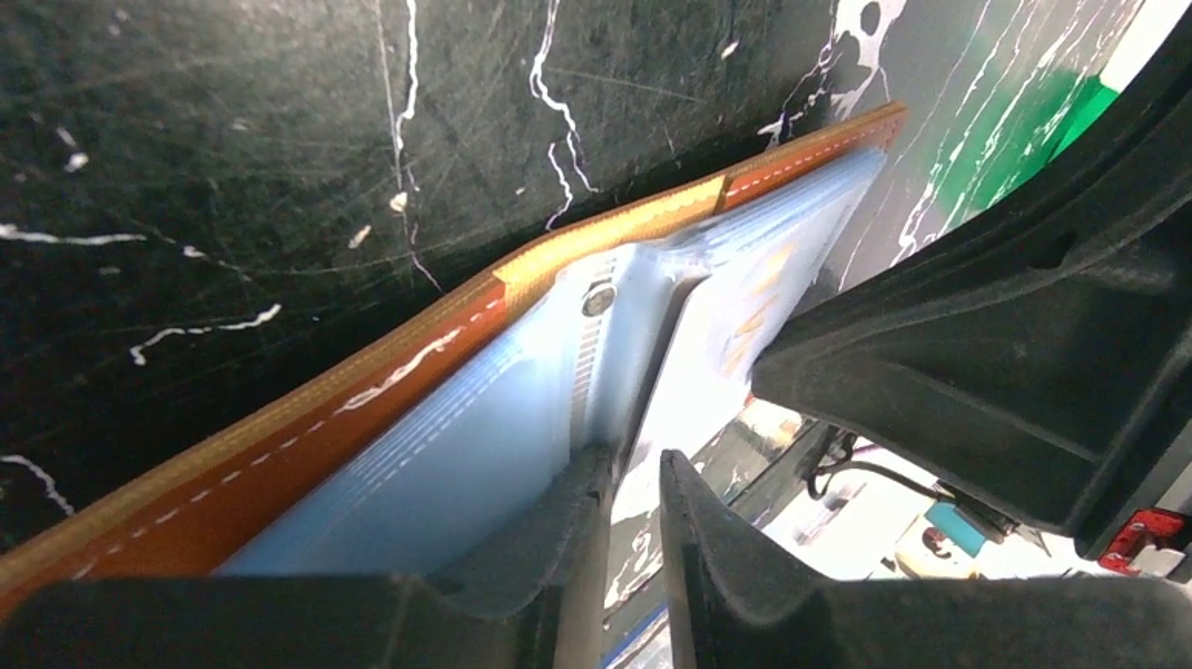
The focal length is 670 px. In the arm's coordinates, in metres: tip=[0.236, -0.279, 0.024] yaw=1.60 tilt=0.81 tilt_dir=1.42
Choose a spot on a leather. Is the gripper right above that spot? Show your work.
Leather: at (165, 527)
Where the gripper would land: (631, 455)
Error right in the picture ≈ -0.062 m
Error up in the picture ≈ 0.072 m, after correcting for the viewing angle (in raw pixels, the point is below the landing spot)
Picture right, in the arm's axes = (cos(yaw), sin(yaw)) = (cos(1.60), sin(1.60)) = (-0.029, 1.000)
Picture up, in the arm's axes = (-sin(yaw), cos(yaw)) = (-1.000, -0.029)
Move = error right × picture right + error up × picture up = -0.062 × (-0.029, 1.000) + 0.072 × (-1.000, -0.029) = (-0.070, -0.064) m
New position = tip + move = (0.236, -0.279) + (-0.070, -0.064) = (0.166, -0.343) m
Distance to move = √((-0.070)² + (-0.064)²) = 0.095 m
Lined up (within 0.02 m)? 0.095 ≥ 0.02, so no
